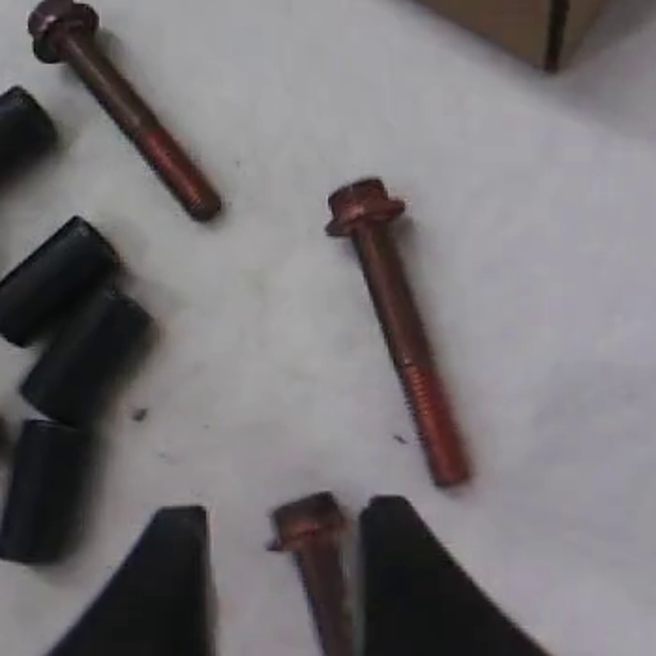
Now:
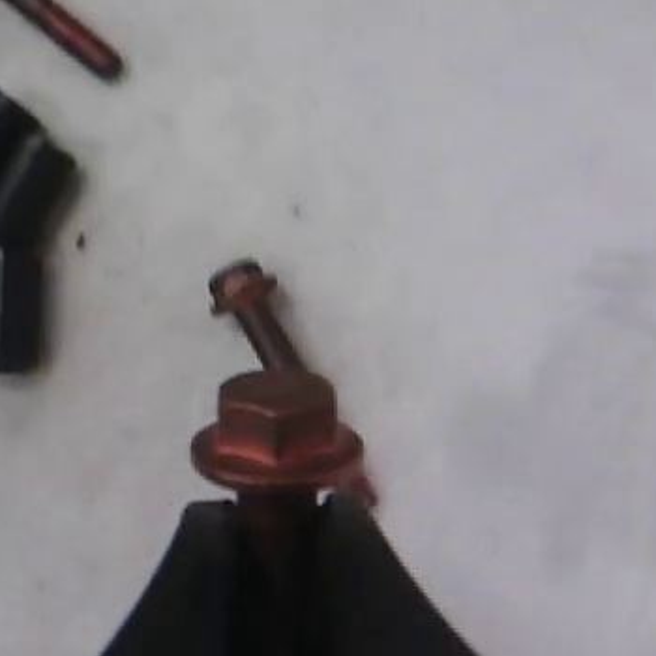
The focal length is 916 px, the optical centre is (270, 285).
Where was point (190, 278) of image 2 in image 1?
[251, 484]
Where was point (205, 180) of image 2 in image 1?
[295, 367]
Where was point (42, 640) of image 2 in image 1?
out of view
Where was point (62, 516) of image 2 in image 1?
out of view
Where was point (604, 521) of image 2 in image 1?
out of view
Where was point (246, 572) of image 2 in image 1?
on the gripper
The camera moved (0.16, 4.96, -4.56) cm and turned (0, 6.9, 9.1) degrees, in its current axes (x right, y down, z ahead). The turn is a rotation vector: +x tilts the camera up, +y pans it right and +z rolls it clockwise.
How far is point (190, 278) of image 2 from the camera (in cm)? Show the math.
Match in image 1: (251, 484)
Lens distortion: small
Without the rotation = (251, 484) rotated by (0, -6.9, -9.1) degrees = (172, 495)
Shift in y = 495 − 278 = 217 px
Pixels from centre = 495 − 285 = 210 px
Depth = (focal length × move down − pixels from centre × move ahead) / shift = (916 × 4.96 − 210 × (-4.56)) / 217 = (4543.36 − (-957.6)) / 217 = 5500.96 / 217 = 25.4 cm
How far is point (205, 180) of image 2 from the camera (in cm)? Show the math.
Match in image 1: (295, 367)
Lens distortion: small
Without the rotation = (295, 367) rotated by (0, -6.9, -9.1) degrees = (198, 371)
Shift in y = 371 − 180 = 191 px
Pixels from centre = 371 − 285 = 86 px
Depth = (focal length × move down − pixels from centre × move ahead) / shift = (916 × 4.96 − 86 × (-4.56)) / 191 = (4543.36 − (-392.16)) / 191 = 4935.52 / 191 = 25.8 cm
